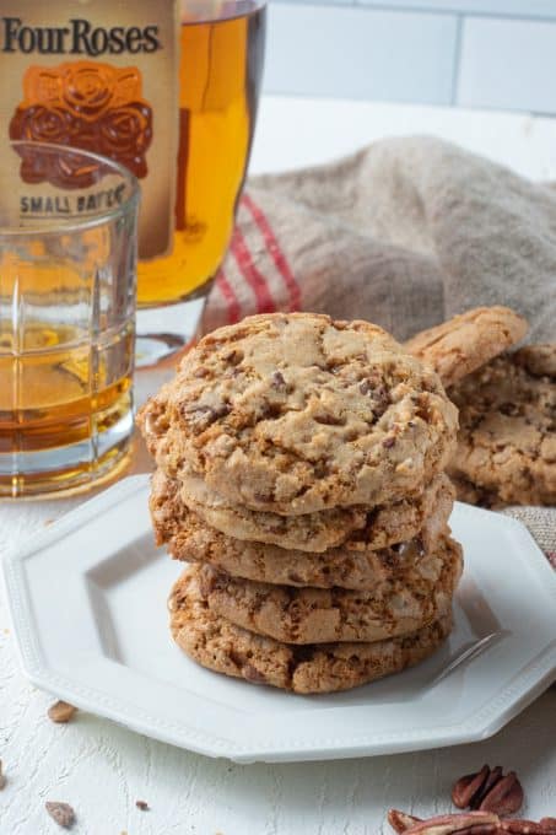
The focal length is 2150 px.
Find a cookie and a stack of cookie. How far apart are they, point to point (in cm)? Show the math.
Cookie: pixel (301, 416), depth ≈ 57.4 cm
Stack of cookie: pixel (305, 501), depth ≈ 55.7 cm
Offset across the image ≈ 2.2 cm
Depth offset = 57.4 - 55.7 = 1.7 cm
Distance = sqrt(offset across the image^2 + depth offset^2) = sqrt(2.2^2 + 1.7^2) = 2.8 cm
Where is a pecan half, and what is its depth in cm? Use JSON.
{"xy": [489, 791], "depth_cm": 56.1}
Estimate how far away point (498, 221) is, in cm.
81.0
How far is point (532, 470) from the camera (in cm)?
67.6
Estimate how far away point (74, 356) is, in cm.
71.1
